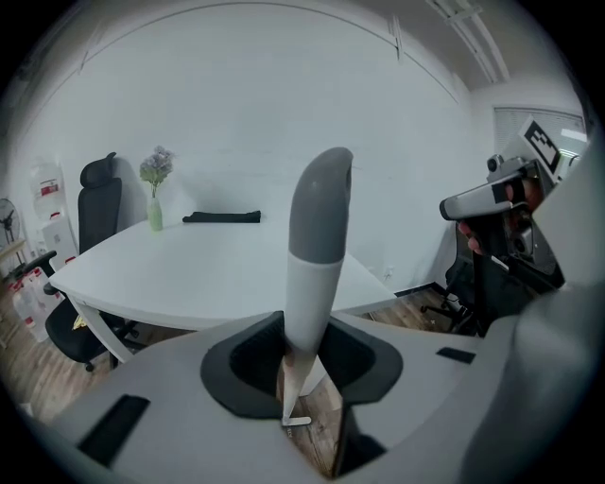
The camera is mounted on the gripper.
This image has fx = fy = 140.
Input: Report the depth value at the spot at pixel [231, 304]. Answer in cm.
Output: 21.2 centimeters.
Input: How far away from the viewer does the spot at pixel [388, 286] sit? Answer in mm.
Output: Somewhere near 1231 millimeters.
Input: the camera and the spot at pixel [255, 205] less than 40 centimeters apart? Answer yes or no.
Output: no
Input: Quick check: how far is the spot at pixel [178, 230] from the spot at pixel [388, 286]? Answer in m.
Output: They're about 1.618 meters apart.
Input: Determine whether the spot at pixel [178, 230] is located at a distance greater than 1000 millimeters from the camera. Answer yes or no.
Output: no
